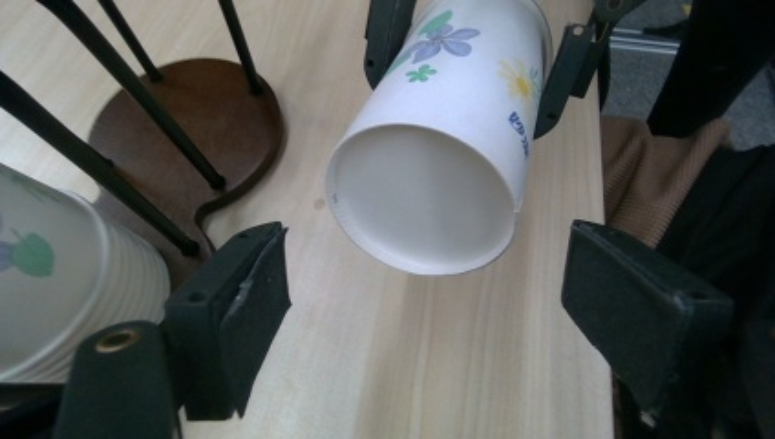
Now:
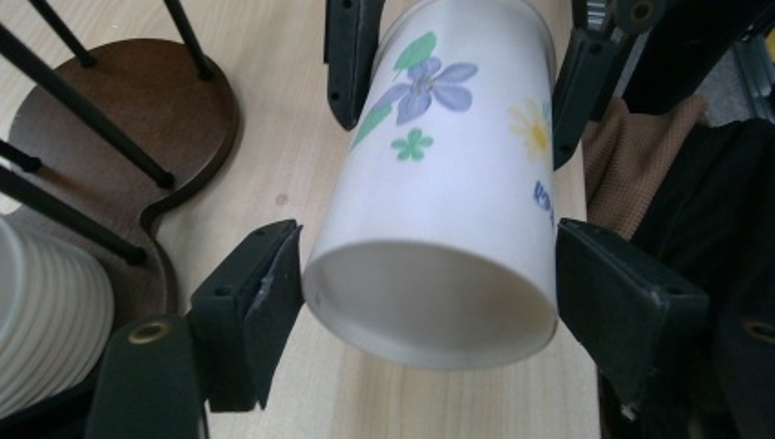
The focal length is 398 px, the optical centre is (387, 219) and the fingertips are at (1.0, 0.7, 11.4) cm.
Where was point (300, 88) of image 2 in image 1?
[339, 104]
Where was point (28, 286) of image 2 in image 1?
[110, 269]
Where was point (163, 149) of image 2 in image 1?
[216, 155]
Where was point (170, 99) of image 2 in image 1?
[225, 111]
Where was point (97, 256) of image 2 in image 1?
[157, 247]
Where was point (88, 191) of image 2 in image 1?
[151, 189]
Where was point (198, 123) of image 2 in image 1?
[248, 133]
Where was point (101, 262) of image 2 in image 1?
[160, 252]
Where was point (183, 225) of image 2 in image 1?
[231, 223]
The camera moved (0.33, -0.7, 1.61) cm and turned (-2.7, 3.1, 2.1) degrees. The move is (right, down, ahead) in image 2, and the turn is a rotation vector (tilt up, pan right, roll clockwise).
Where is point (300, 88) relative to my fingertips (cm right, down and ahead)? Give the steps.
Same point in image 1: (339, 104)
Lens distortion: small
Without the rotation = (339, 104) rotated by (2.7, -3.1, -2.1) degrees = (311, 85)
Parallax in x = 311 - 300 = 11 px
Pixels from centre = 311 - 387 = -76 px
Depth = (focal length · move right - pixels from centre · move ahead) / parallax = (398 · 0.33 - (-76) · 1.61) / 11 = (131.34 - (-122.36)) / 11 = 253.7 / 11 = 23.1 cm
Right of the camera = (x - centre x) · depth / focal length = (300 - 387) · 23.1 / 398 = -5.0 cm
Down from the camera = (y - centre y) · depth / focal length = (88 - 219) · 23.1 / 398 = -7.6 cm
Offset = (right, down, depth) - fingertips = (-5.0, -7.6, 23.1) - (1.0, 0.7, 11.4) = (-6.0, -8.3, 11.7) cm
Between the fingers? no
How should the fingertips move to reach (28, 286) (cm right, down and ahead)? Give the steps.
Same point in image 1: (110, 269)
Lens distortion: small
Without the rotation = (110, 269) rotated by (2.7, -3.1, -2.1) degrees = (80, 263)
Parallax in x = 80 - 28 = 52 px
Pixels from centre = 80 - 387 = -307 px
Depth = (focal length · move right - pixels from centre · move ahead) / parallax = (398 · 0.33 - (-307) · 1.61) / 52 = (131.34 - (-494.27)) / 52 = 625.61 / 52 = 12.0 cm
Right of the camera ≈ -11.0 cm
Down from the camera ≈ 2.0 cm
Offset = (right, down, depth) - fingertips = (-11.0, 2.0, 12.0) - (1.0, 0.7, 11.4) = (-12.0, 1.3, 0.6) cm
Between the fingers? no
